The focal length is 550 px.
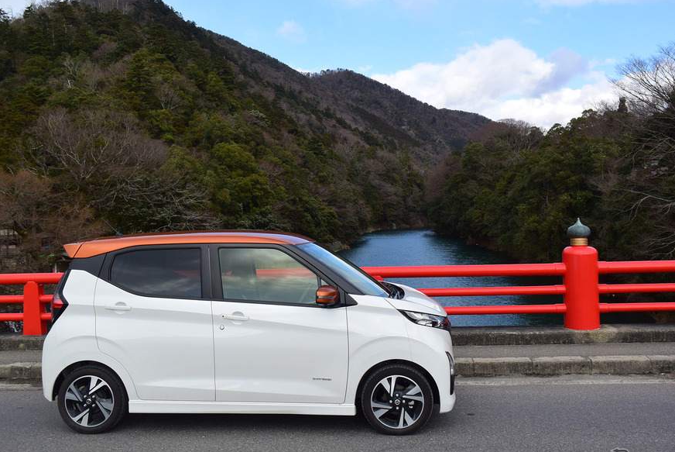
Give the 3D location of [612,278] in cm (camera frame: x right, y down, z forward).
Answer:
(1532, 293, 3073)

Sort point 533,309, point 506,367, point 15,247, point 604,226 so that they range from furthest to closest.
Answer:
point 15,247 > point 604,226 > point 533,309 > point 506,367

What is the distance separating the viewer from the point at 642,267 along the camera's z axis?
6633mm

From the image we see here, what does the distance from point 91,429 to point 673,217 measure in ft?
87.9

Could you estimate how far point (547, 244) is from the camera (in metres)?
39.0

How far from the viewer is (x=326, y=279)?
170 inches

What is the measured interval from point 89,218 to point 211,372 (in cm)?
3408

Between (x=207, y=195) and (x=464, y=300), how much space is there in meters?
20.8

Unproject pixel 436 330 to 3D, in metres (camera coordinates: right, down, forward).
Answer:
(0.77, 0.82, 4.30)

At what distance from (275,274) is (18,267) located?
35862 millimetres

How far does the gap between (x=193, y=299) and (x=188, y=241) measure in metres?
0.49

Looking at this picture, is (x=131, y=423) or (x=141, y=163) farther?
(x=141, y=163)

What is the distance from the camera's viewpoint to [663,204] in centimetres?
2506

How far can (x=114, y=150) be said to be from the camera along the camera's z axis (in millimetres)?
39135

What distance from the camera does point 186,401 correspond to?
4.28 metres

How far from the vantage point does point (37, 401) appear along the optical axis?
5361 millimetres

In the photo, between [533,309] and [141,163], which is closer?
[533,309]

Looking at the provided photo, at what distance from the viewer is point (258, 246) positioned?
14.6 ft

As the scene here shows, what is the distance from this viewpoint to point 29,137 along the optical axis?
1631 inches

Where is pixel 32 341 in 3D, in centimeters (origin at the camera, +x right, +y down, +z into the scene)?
(-381, 144, 690)

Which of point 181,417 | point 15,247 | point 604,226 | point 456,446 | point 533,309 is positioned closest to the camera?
point 456,446

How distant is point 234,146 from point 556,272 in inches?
1880

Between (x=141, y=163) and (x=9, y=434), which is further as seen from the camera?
(x=141, y=163)
